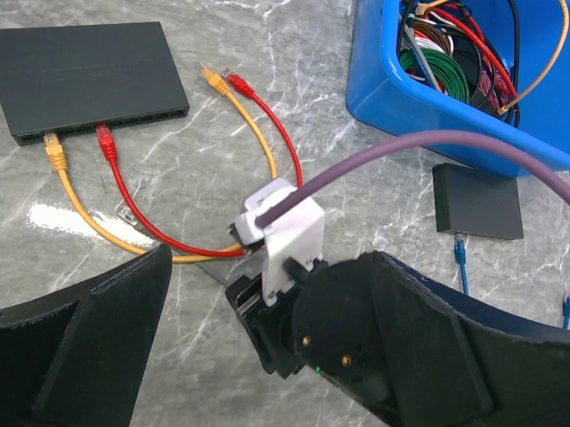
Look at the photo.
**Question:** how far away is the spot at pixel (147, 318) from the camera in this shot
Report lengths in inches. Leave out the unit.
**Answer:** 4.9

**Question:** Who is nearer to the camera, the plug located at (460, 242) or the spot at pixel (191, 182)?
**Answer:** spot at pixel (191, 182)

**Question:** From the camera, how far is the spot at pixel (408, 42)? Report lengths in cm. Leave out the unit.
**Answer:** 45.4

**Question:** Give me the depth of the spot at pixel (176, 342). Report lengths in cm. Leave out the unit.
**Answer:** 33.8

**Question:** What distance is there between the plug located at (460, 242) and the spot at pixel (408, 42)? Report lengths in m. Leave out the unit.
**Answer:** 0.289

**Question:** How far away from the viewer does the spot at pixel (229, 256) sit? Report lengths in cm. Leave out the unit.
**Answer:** 36.1

